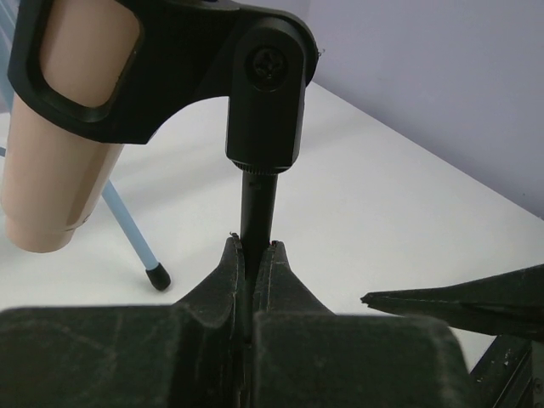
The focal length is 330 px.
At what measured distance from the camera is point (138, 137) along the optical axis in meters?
0.100

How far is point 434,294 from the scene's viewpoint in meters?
0.140

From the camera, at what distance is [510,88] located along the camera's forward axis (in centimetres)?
56.9

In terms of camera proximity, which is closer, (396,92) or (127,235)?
(127,235)

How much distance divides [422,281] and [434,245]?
0.079m

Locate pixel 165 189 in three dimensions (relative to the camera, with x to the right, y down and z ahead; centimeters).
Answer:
(-15.3, -2.5, 46.7)

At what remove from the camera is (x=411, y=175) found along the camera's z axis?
23.52 inches

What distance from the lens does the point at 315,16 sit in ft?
2.684

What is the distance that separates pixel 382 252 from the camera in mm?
446

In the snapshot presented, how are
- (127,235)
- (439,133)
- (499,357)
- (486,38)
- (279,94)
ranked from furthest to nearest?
(439,133) → (486,38) → (499,357) → (127,235) → (279,94)

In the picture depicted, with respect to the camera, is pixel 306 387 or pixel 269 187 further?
pixel 269 187

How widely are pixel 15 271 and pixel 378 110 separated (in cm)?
73.2

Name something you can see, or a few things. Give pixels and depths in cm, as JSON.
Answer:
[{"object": "beige-pink microphone", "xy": [64, 144], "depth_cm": 10.4}]

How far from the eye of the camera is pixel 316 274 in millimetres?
402

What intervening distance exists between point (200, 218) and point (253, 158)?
0.355 meters

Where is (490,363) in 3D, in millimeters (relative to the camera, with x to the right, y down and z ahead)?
(232, 166, 352)

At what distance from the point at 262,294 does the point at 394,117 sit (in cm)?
75.1

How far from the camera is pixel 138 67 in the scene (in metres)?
0.086
